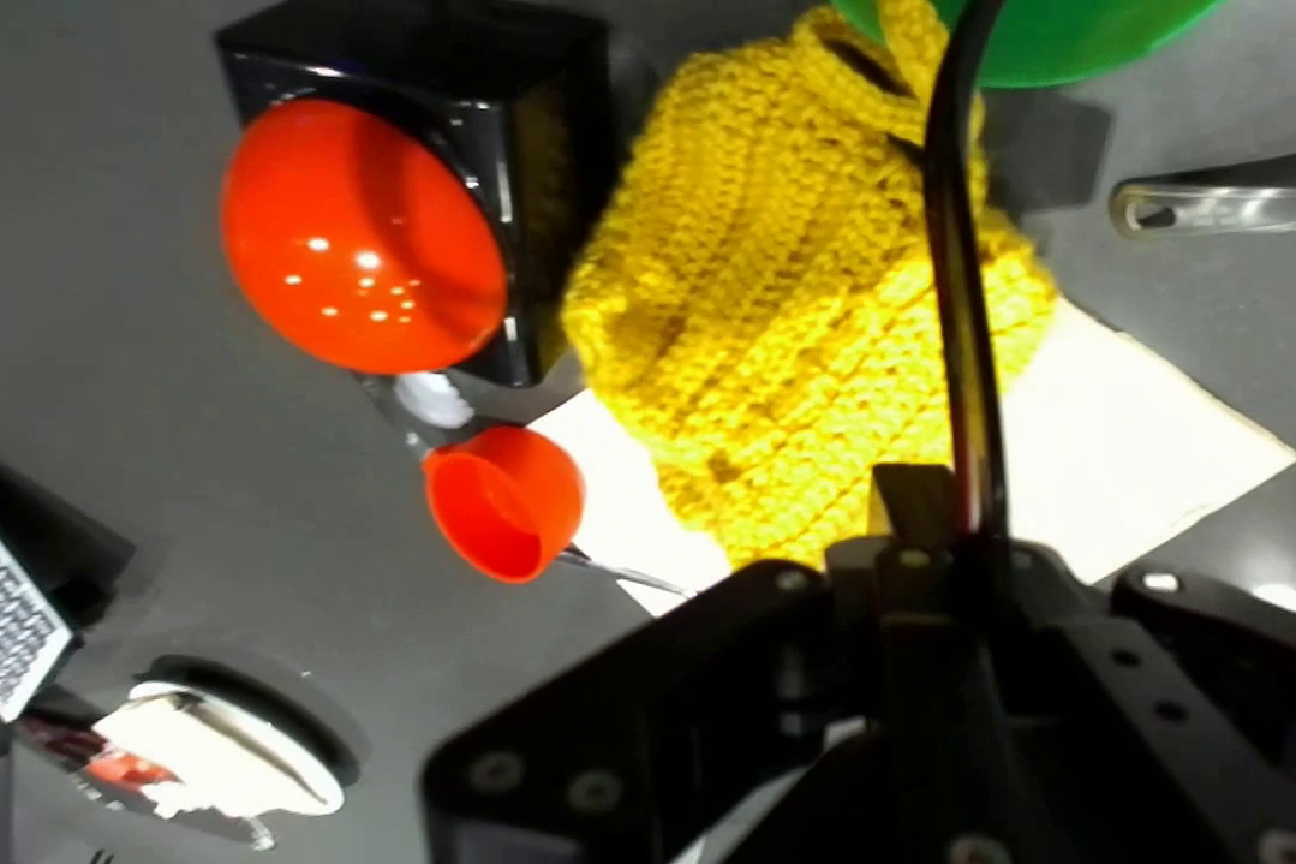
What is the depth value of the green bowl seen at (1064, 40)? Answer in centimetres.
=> 23.2 cm
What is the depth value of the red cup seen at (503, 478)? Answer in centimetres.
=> 41.0 cm
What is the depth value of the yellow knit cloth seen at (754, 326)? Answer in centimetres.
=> 29.8 cm
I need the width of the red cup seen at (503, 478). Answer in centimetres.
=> 7.1 cm
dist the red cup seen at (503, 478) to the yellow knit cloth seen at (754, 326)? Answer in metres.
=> 0.172 m
